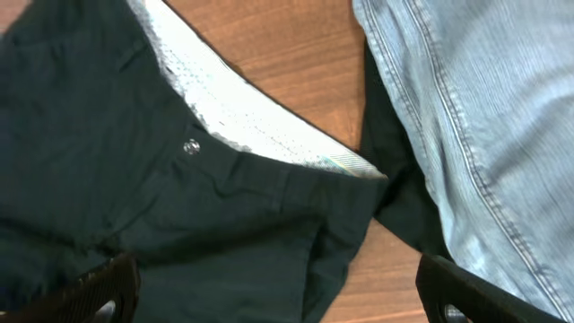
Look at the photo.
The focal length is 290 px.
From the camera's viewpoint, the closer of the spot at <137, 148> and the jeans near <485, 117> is the jeans near <485, 117>.
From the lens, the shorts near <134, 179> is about 0.34 meters away.
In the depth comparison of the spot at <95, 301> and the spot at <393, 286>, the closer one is the spot at <95, 301>.
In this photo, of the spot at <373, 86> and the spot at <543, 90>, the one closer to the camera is the spot at <543, 90>.
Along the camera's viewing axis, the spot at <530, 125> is 0.22 meters out.
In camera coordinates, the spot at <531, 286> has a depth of 0.22 meters.
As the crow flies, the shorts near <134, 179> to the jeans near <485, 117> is 0.35 meters.
